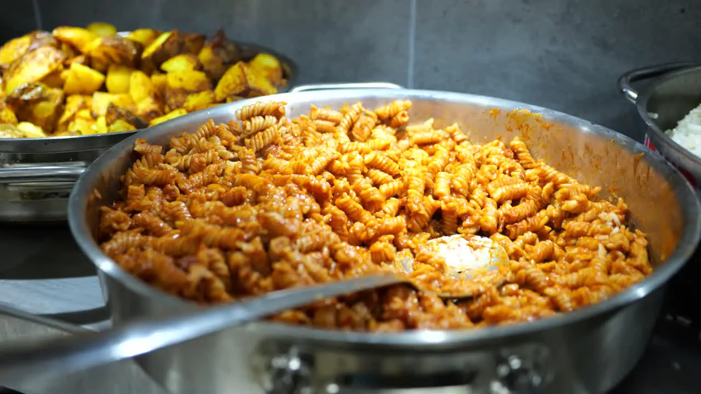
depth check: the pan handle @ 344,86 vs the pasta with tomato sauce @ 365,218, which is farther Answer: pan handle
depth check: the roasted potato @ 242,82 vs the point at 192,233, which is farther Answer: roasted potato @ 242,82
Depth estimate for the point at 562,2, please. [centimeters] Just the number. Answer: 83.9
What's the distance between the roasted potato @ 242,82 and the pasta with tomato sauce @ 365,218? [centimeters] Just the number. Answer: 22.1
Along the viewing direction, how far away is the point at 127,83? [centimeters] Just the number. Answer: 86.3
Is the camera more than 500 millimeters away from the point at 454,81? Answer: Yes.
